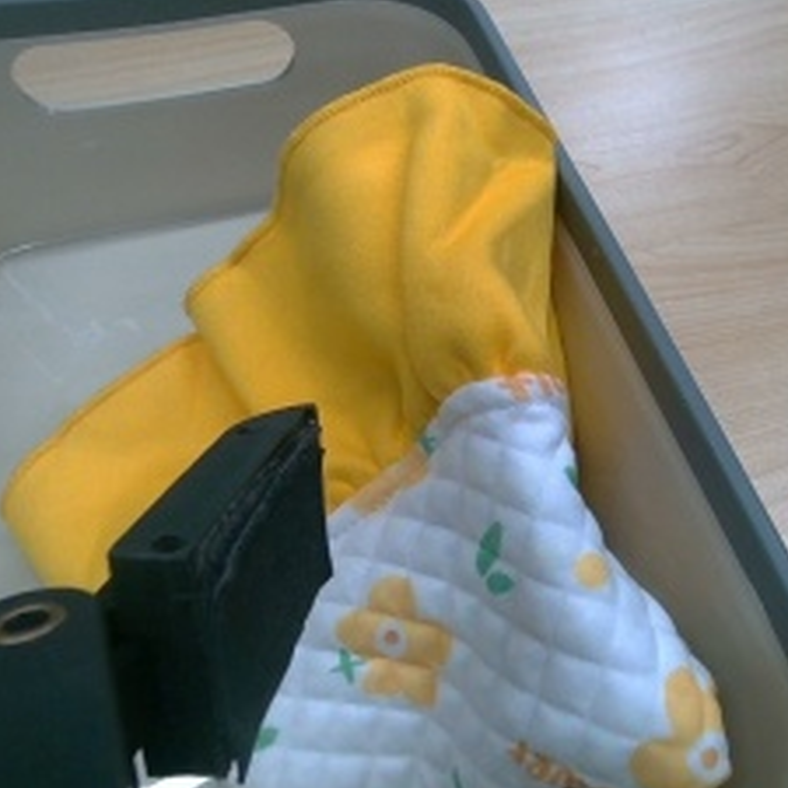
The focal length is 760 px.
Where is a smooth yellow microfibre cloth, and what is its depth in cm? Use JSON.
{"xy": [369, 306], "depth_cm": 17.0}
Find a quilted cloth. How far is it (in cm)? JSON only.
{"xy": [495, 684], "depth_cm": 15.3}
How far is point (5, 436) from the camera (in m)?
0.24
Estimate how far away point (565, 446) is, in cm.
15.3
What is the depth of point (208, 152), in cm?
26.7
